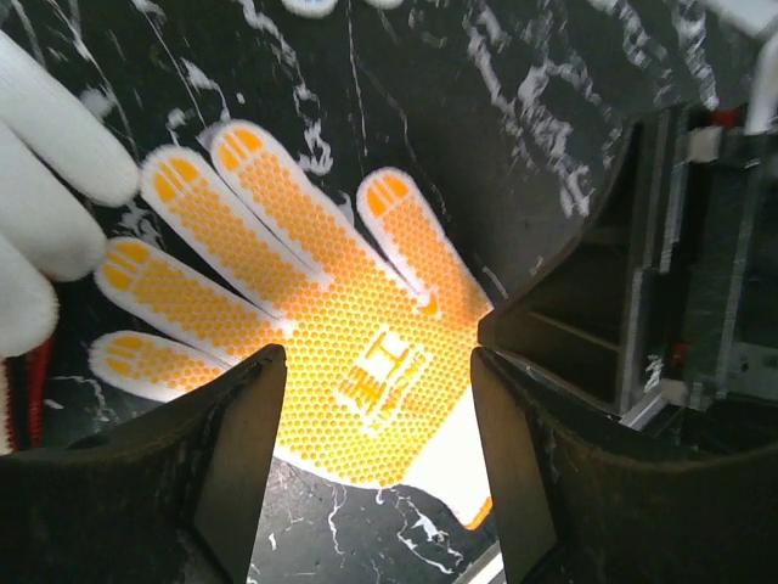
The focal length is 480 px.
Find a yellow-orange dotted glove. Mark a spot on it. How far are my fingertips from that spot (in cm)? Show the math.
Where the fingertips would meet: pixel (377, 356), depth ≈ 14.9 cm
Yellow-orange dotted glove: pixel (377, 335), depth ≈ 23.0 cm
Forward = object depth - fingertip depth = 23.0 - 14.9 = 8.1 cm
Right of the fingertips ≈ 0.0 cm
Down from the fingertips ≈ 0.0 cm
Straight-line distance = sqrt(forward^2 + right^2 + down^2) = sqrt(8.1^2 + 0.0^2 + 0.0^2) = 8.1 cm
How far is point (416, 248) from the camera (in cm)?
23.6
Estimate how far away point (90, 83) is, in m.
0.185
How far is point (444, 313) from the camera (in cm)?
24.3
